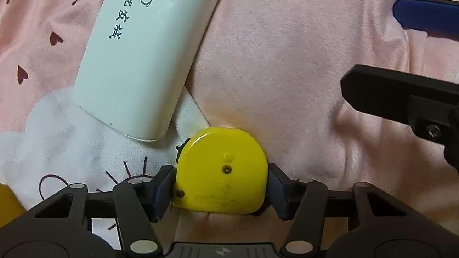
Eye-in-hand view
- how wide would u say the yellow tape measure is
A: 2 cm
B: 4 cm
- B
